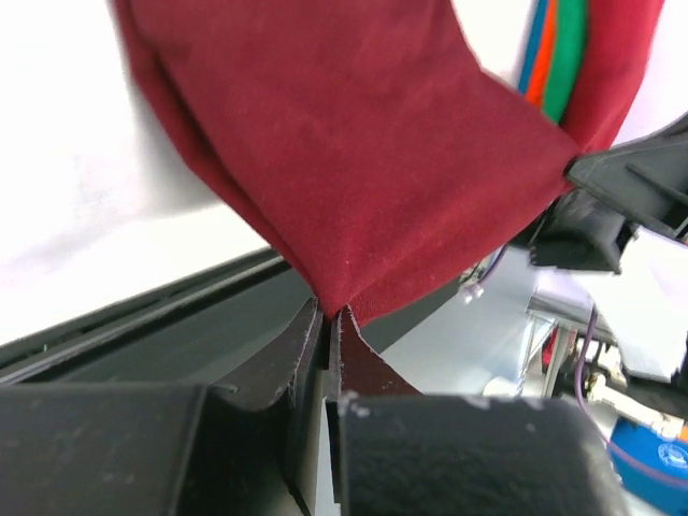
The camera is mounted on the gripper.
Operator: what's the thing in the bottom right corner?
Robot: It's a rounded blue object with a white circular logo, probably a bucket or similar container.
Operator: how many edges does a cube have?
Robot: A cube has 12 edges.
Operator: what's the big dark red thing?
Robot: It's a piece of cloth.
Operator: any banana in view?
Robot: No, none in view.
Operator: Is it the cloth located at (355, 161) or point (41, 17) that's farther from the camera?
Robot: The cloth located at (355, 161)
